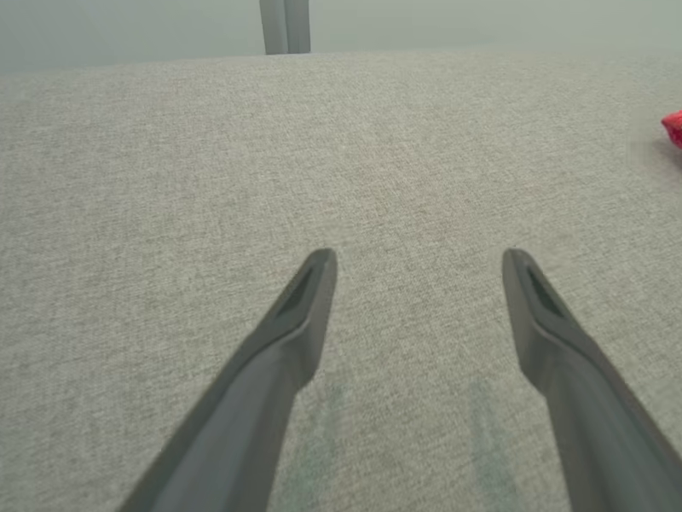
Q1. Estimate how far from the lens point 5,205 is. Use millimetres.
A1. Close to 192 mm.

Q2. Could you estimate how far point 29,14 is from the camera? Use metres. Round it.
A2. 0.52 m.

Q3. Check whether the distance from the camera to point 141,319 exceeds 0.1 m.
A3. Yes

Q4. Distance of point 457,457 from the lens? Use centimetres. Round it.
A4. Looks like 12 cm.

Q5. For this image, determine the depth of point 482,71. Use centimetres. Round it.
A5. Its depth is about 32 cm.

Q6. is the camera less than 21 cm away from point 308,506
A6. Yes

